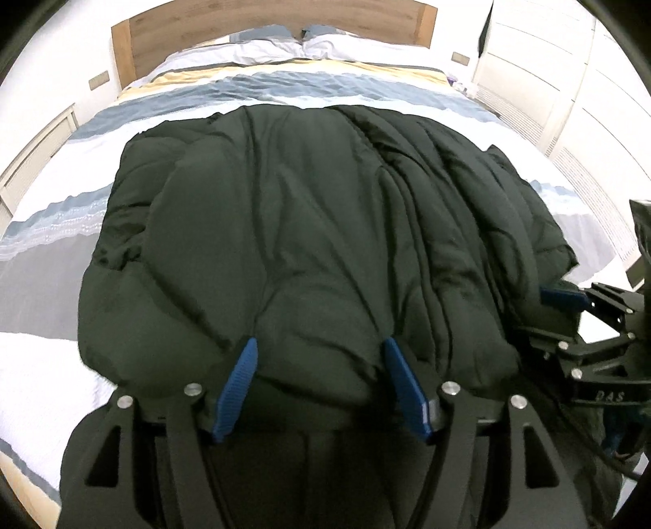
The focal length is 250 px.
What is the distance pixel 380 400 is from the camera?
0.10 meters

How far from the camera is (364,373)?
10.5 centimetres

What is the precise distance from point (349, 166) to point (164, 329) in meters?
0.15

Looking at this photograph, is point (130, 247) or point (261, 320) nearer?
point (261, 320)

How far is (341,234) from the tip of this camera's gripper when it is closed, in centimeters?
5.7

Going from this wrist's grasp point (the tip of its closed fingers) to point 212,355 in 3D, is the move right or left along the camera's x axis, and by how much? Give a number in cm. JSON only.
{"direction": "left", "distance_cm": 5.1}

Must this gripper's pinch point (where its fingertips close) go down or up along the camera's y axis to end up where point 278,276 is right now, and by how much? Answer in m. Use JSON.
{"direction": "up", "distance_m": 0.033}

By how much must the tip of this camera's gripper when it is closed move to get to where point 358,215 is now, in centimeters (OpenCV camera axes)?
(2.1, -6.8, 1.1)

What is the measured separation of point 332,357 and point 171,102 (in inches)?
31.23

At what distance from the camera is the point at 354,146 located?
0.529 ft

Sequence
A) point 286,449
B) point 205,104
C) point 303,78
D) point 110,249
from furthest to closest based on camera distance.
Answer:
1. point 303,78
2. point 205,104
3. point 110,249
4. point 286,449

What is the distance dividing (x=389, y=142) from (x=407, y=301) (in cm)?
11.7

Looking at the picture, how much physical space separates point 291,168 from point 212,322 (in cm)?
10.7

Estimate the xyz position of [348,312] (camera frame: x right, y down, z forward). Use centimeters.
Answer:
(1.3, 1.9, 11.9)

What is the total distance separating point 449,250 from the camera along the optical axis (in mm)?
130

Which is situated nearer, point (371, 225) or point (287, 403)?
point (287, 403)

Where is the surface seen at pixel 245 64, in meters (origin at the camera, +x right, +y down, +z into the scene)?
(-0.317, -0.861, 0.728)

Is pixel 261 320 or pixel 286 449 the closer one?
pixel 286 449

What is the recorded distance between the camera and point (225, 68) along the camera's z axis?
27.43 inches

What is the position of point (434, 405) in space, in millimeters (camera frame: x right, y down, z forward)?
(35, 42, 64)

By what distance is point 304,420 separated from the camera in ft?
0.31

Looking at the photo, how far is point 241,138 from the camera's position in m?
0.15

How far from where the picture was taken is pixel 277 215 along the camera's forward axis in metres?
0.14

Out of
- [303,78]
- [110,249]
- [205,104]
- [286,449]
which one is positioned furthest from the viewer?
[303,78]

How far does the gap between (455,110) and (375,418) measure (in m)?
0.83

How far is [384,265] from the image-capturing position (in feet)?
0.44

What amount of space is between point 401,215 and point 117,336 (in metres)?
0.18
